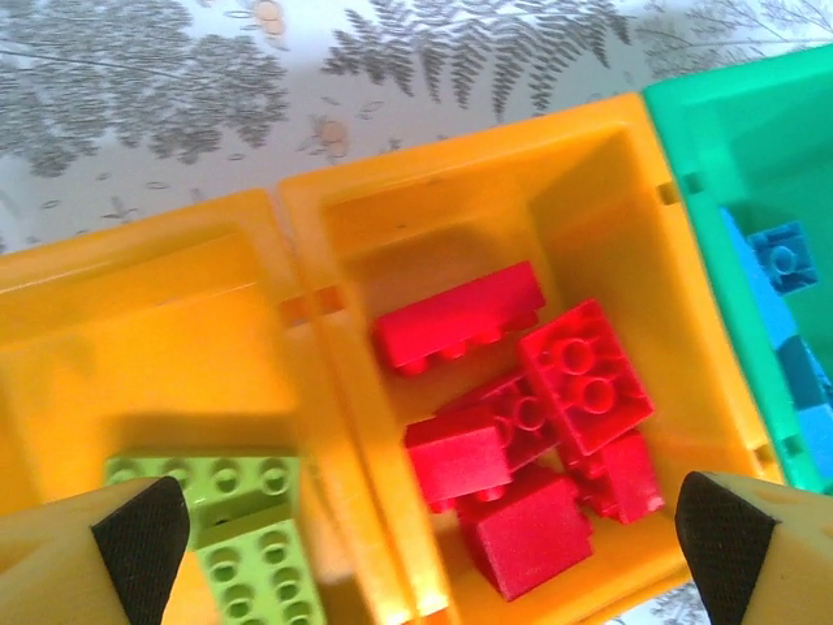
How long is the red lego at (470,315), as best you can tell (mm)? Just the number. 65
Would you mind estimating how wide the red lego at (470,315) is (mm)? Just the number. 22
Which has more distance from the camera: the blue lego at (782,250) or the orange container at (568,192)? blue lego
